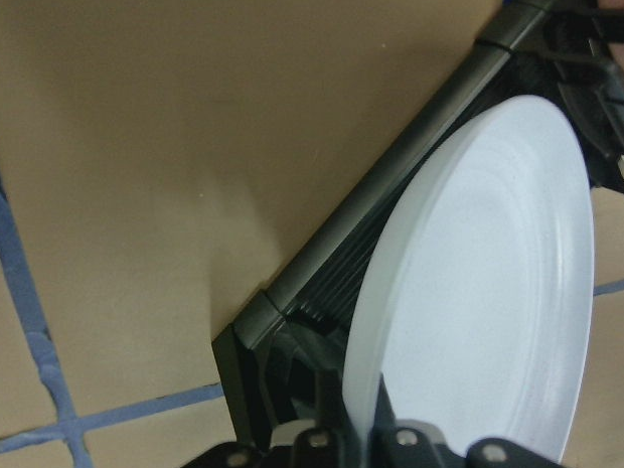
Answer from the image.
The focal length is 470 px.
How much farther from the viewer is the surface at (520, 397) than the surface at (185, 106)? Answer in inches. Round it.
Around 2 inches, I think.
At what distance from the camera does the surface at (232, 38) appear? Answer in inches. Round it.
I'd estimate 8 inches.
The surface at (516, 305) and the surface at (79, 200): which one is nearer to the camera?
The surface at (79, 200), by the look of it.
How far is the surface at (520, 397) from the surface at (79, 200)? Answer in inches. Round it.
Approximately 9 inches.
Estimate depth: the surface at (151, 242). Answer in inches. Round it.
Looks like 8 inches.
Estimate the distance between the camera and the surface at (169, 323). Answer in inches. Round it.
Looks like 9 inches.
